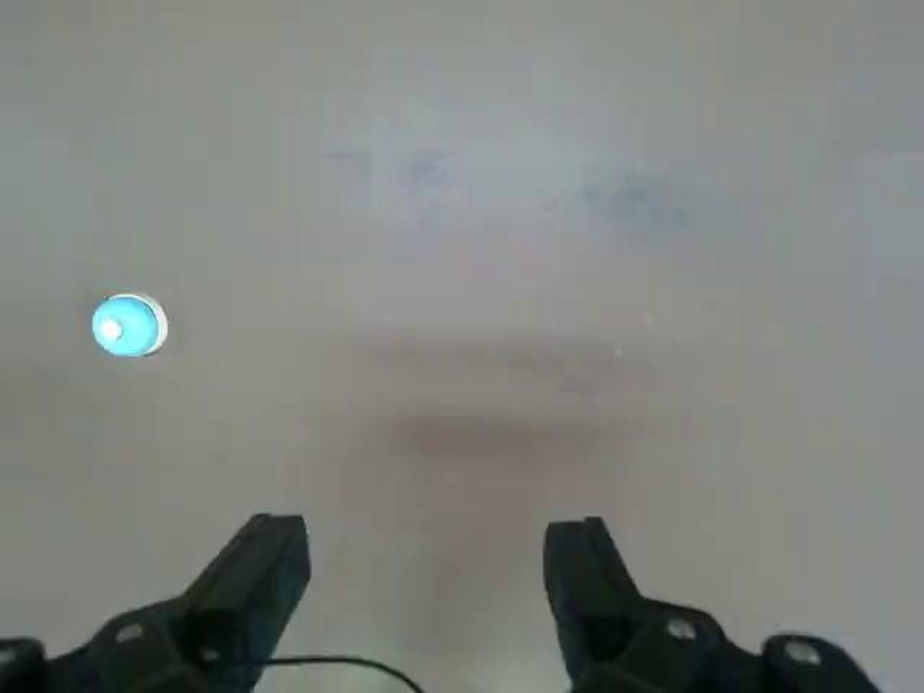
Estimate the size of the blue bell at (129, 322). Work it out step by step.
Real size ≈ 6.1 cm
Edges: (129, 293), (129, 355)
Size in pixels = 355 − 293 = 62 px
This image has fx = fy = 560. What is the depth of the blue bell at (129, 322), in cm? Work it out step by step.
Distance from the camera = focal length × real size ÷ size in pixels = 560 × 6.1 ÷ 62 = 55.1 cm
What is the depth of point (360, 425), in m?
0.584
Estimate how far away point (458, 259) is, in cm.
54.8
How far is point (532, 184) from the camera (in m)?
0.533
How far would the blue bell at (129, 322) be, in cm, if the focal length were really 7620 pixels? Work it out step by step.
Distance from the camera = focal length × real size ÷ size in pixels = 7620 × 6.1 ÷ 62 = 749.7 cm
